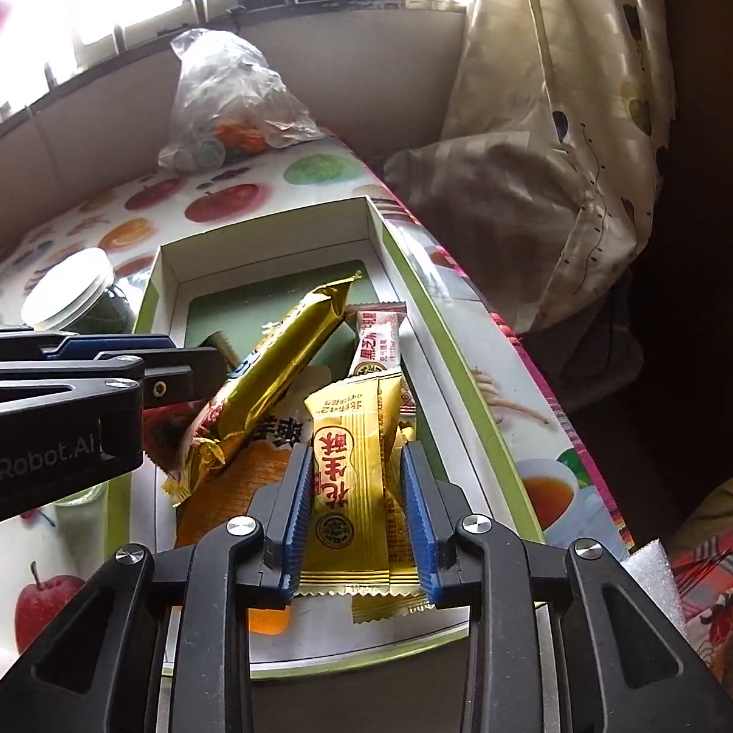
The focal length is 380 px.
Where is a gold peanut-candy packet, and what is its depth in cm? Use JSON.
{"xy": [221, 430], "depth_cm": 13.8}
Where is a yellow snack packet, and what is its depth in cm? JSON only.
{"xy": [356, 413], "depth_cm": 11.7}
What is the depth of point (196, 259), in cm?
23.5
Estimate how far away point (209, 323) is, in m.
0.218
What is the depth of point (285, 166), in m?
0.390
